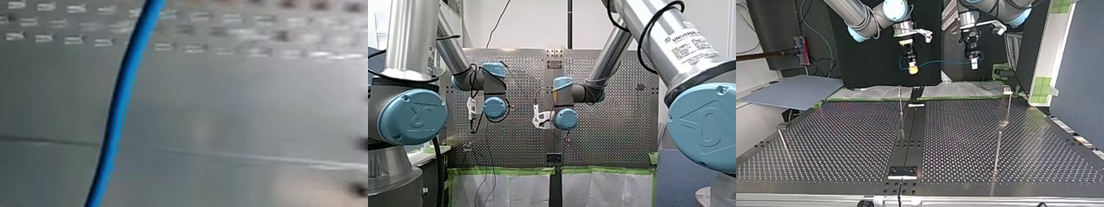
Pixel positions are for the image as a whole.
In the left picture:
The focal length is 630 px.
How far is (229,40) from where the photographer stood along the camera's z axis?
0.420 m

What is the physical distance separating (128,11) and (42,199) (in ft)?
0.465

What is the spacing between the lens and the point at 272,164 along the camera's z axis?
1.419ft

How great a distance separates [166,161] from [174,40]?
0.266 feet

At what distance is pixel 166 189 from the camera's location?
432mm

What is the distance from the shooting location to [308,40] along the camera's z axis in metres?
0.422

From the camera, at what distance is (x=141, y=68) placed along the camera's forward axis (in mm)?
420

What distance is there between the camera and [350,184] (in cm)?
43.6

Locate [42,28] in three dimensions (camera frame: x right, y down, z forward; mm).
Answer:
(-93, -50, 414)

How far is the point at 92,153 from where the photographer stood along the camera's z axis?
0.427m

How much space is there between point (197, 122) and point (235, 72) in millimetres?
40

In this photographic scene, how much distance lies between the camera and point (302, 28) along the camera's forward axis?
16.58 inches

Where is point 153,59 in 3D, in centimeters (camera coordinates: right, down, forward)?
(-2.0, -2.9, 42.0)

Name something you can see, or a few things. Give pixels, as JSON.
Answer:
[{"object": "cable", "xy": [126, 86]}]

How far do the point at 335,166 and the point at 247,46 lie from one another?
98 mm
